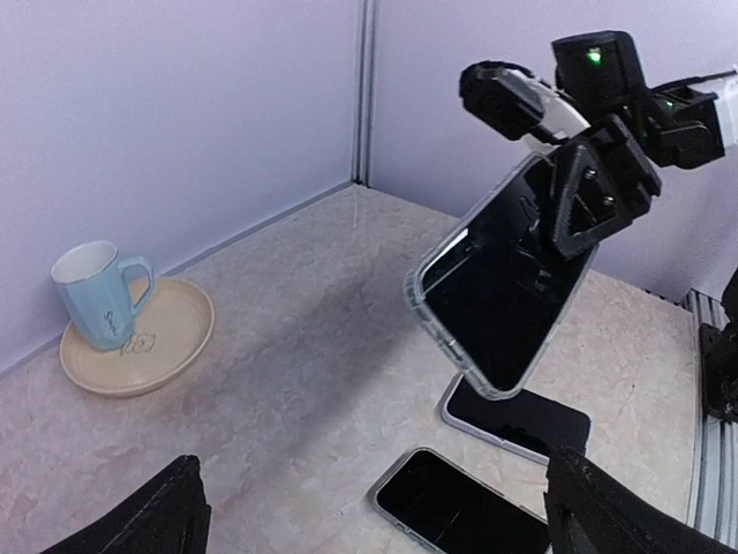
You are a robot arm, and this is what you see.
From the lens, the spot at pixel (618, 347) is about four hundred sixty-six millimetres away.
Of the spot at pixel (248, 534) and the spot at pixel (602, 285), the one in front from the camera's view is the spot at pixel (248, 534).
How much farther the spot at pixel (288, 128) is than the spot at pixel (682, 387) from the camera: two hundred eighty-three millimetres.
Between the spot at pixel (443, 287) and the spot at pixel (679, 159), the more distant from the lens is the spot at pixel (679, 159).
